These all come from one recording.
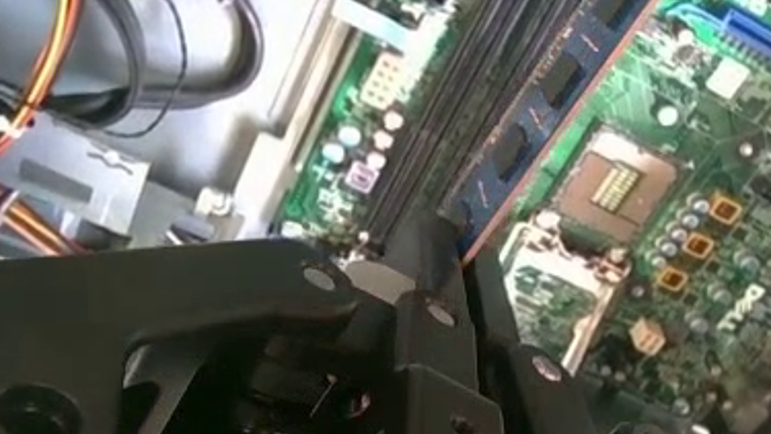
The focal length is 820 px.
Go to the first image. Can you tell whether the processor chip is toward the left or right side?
right

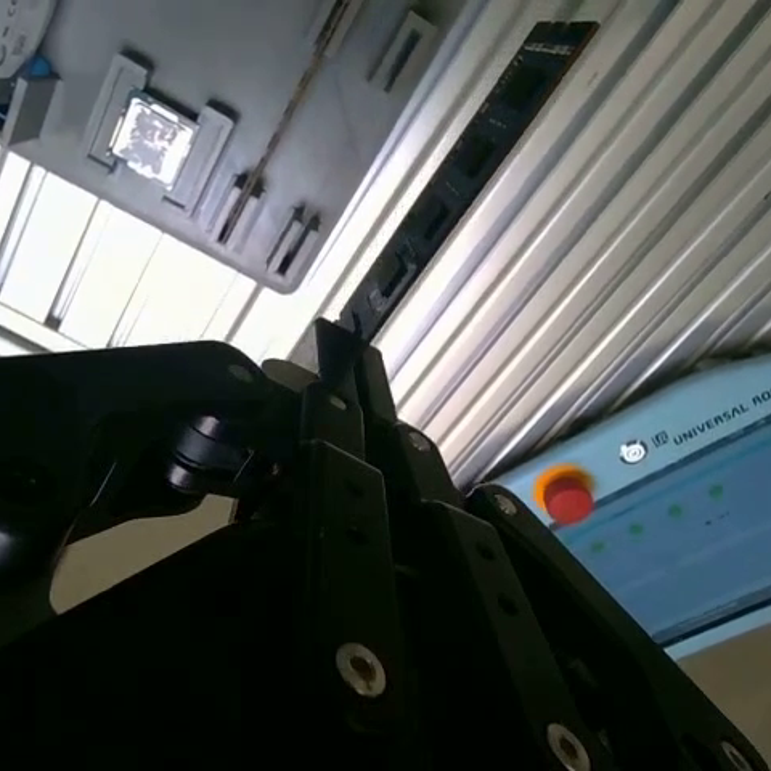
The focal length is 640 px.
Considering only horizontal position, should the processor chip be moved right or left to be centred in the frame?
right

